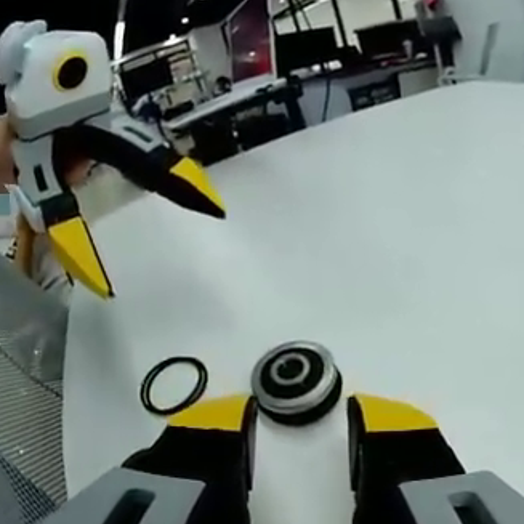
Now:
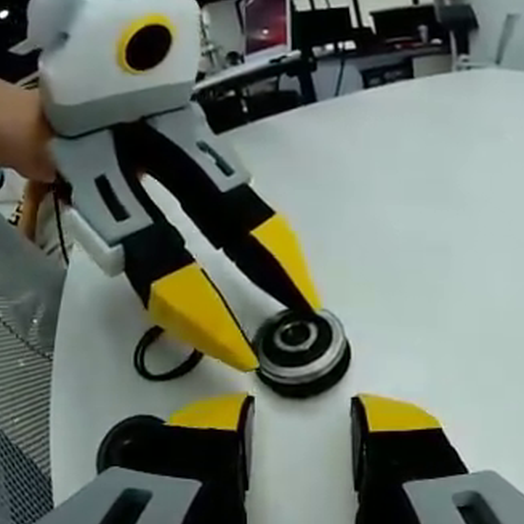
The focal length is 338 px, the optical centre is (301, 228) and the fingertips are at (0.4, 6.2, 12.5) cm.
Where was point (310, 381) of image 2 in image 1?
[304, 411]
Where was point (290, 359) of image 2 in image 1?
[286, 391]
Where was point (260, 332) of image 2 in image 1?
[257, 367]
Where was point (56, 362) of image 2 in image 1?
[66, 396]
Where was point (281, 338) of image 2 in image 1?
[276, 373]
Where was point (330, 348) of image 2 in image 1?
[323, 379]
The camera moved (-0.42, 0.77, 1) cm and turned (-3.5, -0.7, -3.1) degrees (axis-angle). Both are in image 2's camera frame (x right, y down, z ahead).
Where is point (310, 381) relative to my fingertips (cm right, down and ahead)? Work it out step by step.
In image 1: (304, 411)
Lens distortion: too large to triangulate
Depth ≈ 12.7 cm
Right of the camera ≈ 0.4 cm
Down from the camera ≈ 6.2 cm
Offset = (right, down, depth) - fingertips = (0.4, 6.2, 12.7) - (0.4, 6.2, 12.5) = (0.0, 0.0, 0.2) cm
Between the fingers? yes
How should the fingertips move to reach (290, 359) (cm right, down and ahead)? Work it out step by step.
In image 1: (286, 391)
Lens distortion: too large to triangulate
Depth ≈ 13.1 cm
Right of the camera ≈ -0.4 cm
Down from the camera ≈ 5.4 cm
Offset = (right, down, depth) - fingertips = (-0.4, 5.4, 13.1) - (0.4, 6.2, 12.5) = (-0.8, -0.8, 0.6) cm
Between the fingers? maybe
